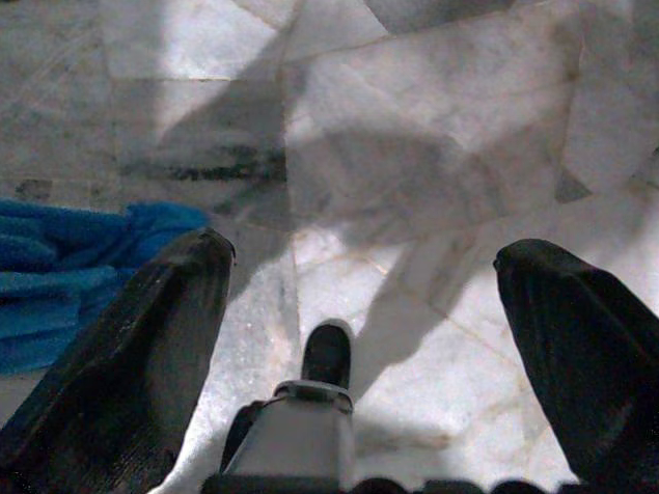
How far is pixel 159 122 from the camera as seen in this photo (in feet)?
2.139

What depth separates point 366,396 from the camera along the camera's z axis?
61.9 cm

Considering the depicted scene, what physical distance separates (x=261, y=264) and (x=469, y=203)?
1.084 ft

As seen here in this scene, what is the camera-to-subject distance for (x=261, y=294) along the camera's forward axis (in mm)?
629

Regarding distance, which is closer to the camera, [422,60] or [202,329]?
[202,329]

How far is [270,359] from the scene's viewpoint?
0.621m

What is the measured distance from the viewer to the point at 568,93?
2.149 ft

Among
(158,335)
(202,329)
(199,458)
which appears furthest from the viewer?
(199,458)

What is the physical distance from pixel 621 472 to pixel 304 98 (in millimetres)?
652

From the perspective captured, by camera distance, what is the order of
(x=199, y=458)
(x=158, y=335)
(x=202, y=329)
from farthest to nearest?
(x=199, y=458) > (x=202, y=329) > (x=158, y=335)

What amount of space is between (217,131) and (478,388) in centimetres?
55.3

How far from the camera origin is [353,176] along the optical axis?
25.36 inches

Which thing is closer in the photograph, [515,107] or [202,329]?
[202,329]

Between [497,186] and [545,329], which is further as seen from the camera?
[497,186]

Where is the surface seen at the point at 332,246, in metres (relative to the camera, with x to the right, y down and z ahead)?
(0.005, 0.000, 0.635)

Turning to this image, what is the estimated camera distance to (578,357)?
0.239 feet

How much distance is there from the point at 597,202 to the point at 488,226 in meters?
0.176

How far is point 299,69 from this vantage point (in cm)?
65.6

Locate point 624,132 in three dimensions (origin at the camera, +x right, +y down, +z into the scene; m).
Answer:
(0.461, -0.179, 0.652)

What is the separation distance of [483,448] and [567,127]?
19.90 inches

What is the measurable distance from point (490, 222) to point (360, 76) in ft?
0.995

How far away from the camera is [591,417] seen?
0.071 meters

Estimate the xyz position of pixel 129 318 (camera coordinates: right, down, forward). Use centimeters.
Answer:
(-3.1, 1.1, 6.5)
